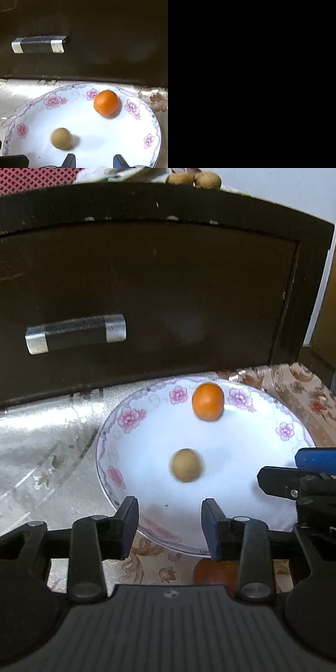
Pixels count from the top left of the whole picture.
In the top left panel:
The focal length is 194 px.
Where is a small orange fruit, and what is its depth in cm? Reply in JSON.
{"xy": [106, 101], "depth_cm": 24.8}
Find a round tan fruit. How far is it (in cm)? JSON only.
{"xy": [61, 139], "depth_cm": 23.0}
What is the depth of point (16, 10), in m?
0.252
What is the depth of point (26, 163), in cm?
16.3
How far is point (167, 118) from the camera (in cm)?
26.2
